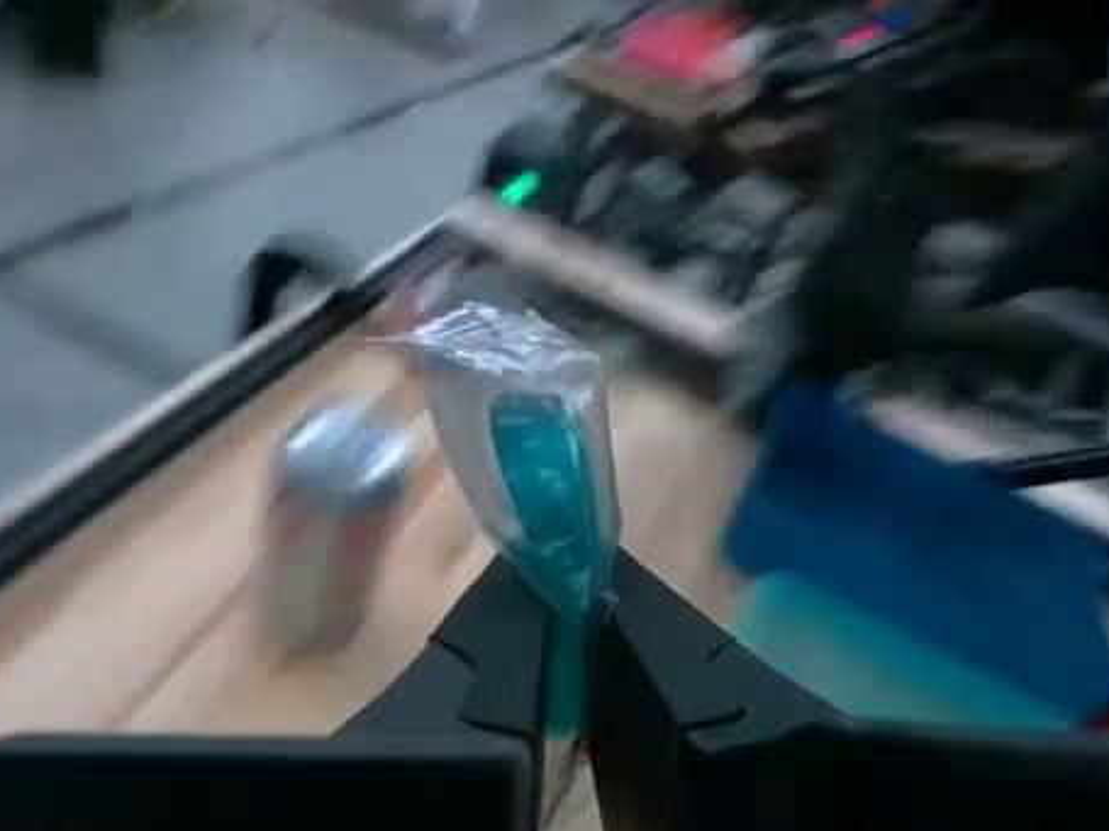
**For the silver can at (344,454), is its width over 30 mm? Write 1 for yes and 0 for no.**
1

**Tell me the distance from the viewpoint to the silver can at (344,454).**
353 mm.

